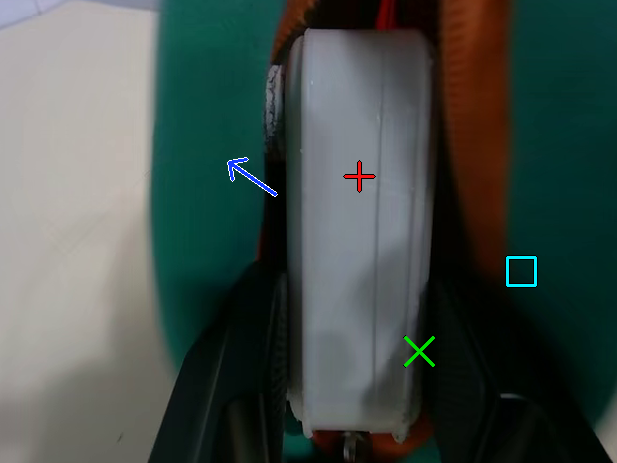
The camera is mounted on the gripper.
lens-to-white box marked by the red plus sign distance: 8 cm
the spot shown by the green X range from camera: 8 cm
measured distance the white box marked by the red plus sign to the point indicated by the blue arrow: 2 cm
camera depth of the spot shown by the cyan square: 7 cm
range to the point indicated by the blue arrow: 7 cm
